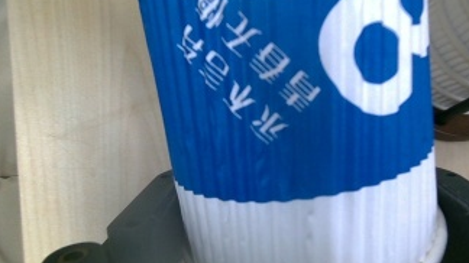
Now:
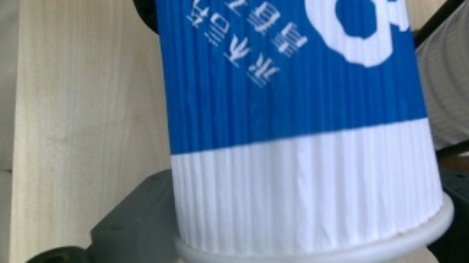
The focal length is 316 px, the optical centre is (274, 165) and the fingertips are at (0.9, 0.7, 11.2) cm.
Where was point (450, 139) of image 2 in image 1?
[457, 97]
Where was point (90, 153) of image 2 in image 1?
[90, 147]
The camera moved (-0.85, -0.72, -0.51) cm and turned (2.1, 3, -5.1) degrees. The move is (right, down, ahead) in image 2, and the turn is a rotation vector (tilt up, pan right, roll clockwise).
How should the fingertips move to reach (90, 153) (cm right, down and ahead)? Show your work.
Same point in image 1: (90, 147)
Lens distortion: small
Corrected for the turn = (90, 147) rotated by (-2.1, -3, 5.1) degrees = (70, 141)
Shift in x = 70 - 90 = -20 px
Pixels from centre = 70 - 274 = -204 px
Depth = (focal length * move right - pixels from centre * move ahead) / shift = (316 * (-0.85) - (-204) * (-0.51)) / (-20) = (-268.6 - 104.04) / (-20) = -372.64 / (-20) = 18.6 cm
Right of the camera = (x - centre x) * depth / focal length = (90 - 274) * 18.6 / 316 = -10.8 cm
Down from the camera = (y - centre y) * depth / focal length = (153 - 165) * 18.6 / 316 = -0.7 cm
From the fingertips = (right, down, depth) - fingertips = (-10.8, -0.7, 18.6) - (0.9, 0.7, 11.2) = (-11.7, -1.4, 7.4) cm
Is that point where the fingertips would close? no
